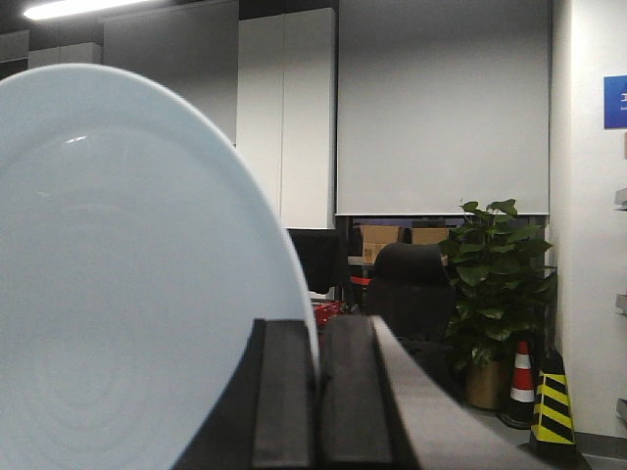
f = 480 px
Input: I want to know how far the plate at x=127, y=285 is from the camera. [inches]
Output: ~6.3 in
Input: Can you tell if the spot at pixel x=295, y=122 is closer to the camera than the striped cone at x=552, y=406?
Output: no
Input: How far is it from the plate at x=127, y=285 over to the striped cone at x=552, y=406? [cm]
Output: ~219.2 cm
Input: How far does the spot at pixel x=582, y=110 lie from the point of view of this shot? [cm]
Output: ~244.0 cm
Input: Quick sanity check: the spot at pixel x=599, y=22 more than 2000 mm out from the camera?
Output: yes
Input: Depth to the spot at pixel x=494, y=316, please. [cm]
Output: ~217.2 cm
